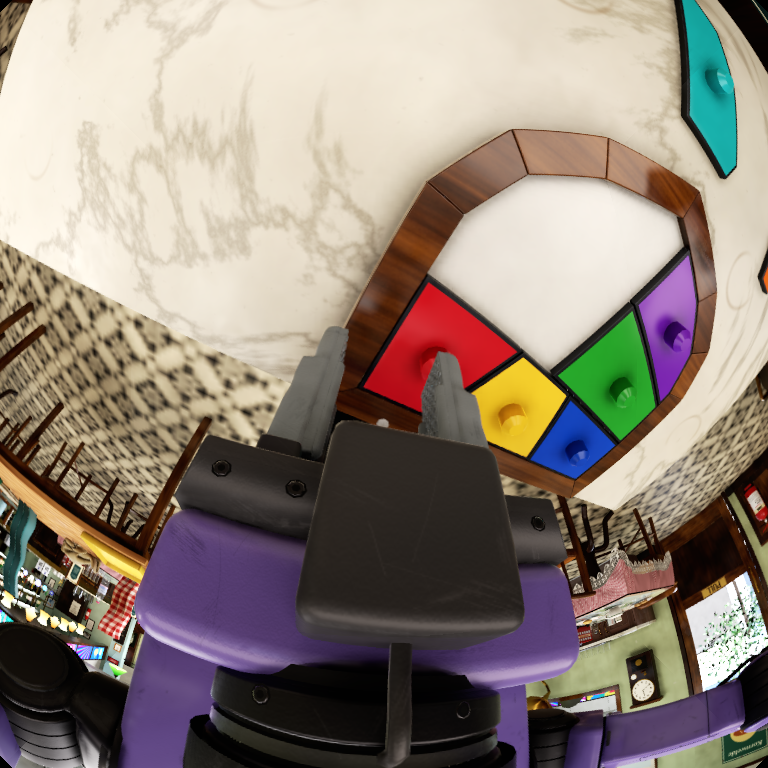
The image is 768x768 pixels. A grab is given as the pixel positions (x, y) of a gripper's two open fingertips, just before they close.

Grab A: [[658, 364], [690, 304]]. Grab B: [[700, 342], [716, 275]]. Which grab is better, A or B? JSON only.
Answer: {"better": "A", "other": "misses"}

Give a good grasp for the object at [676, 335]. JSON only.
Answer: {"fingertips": [[663, 367], [682, 300]]}

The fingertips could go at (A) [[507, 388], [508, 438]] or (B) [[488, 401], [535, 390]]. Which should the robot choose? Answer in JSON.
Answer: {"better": "A", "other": "misses"}

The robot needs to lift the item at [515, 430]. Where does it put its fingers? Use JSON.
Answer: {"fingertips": [[486, 424], [536, 404]]}

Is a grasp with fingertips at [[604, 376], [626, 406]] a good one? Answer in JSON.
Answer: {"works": true}

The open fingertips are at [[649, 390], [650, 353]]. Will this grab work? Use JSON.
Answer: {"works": false, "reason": "misses"}

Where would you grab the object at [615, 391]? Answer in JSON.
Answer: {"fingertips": [[593, 402], [645, 375]]}

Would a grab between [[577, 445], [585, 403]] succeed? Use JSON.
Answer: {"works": false, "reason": "finger_hits_object"}

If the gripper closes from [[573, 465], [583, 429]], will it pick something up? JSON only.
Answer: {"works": true}

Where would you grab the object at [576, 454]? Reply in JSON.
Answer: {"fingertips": [[564, 470], [585, 425]]}

